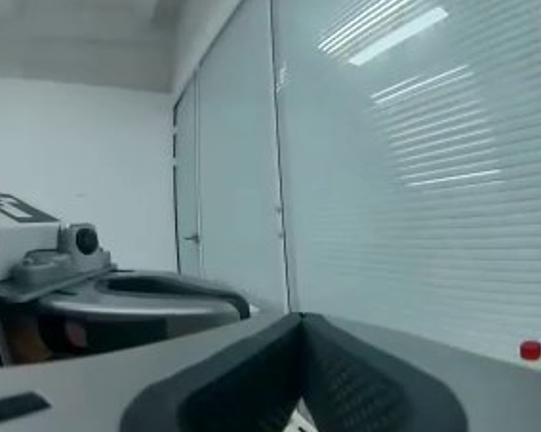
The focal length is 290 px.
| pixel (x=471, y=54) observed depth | 481 millimeters |
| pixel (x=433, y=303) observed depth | 641 millimeters |
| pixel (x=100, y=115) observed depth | 2649 millimeters |
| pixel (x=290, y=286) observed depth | 1169 millimeters |
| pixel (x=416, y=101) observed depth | 627 millimeters |
